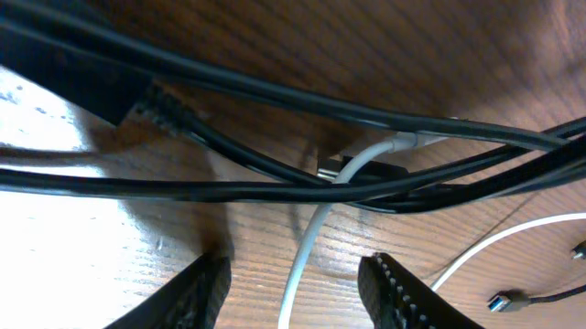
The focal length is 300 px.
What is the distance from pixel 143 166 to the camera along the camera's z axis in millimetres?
69

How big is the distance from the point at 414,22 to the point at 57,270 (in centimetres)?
11.1

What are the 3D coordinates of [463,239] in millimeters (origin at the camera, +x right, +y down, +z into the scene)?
(82, 37, 144)

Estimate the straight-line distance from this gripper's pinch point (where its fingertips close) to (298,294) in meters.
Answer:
0.036

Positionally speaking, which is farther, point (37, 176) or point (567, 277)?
point (567, 277)

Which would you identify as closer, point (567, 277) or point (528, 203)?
point (528, 203)

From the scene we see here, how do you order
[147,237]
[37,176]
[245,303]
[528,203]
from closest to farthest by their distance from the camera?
1. [37,176]
2. [147,237]
3. [245,303]
4. [528,203]

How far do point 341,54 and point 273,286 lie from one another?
0.089 meters

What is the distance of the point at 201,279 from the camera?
0.080 meters

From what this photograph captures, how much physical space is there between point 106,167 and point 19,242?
3.0 centimetres

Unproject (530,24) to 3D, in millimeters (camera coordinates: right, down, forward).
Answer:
(64, -38, 80)

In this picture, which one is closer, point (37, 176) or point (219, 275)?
point (37, 176)

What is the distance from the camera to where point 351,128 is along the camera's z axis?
0.268 ft

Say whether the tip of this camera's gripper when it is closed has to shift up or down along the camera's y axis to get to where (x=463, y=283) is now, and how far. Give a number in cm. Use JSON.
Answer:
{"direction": "down", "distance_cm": 3.8}

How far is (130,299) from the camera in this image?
95 millimetres

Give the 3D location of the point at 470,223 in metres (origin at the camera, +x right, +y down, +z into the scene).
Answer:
(0.080, 0.027, 0.136)

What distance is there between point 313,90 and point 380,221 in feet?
0.207

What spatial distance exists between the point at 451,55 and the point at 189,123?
0.225 feet

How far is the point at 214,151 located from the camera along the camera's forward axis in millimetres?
70

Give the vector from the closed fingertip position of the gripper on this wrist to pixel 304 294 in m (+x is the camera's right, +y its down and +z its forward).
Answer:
(0.005, 0.022, 0.031)

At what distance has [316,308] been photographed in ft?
0.451

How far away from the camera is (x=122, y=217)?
0.076 m

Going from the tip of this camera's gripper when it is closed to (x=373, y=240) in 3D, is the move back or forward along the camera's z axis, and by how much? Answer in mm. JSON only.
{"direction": "forward", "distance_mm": 23}

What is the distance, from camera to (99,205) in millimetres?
71

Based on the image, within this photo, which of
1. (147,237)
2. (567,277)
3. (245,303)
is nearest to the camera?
(147,237)

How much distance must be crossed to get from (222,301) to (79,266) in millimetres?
42

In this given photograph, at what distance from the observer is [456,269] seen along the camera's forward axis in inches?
6.37
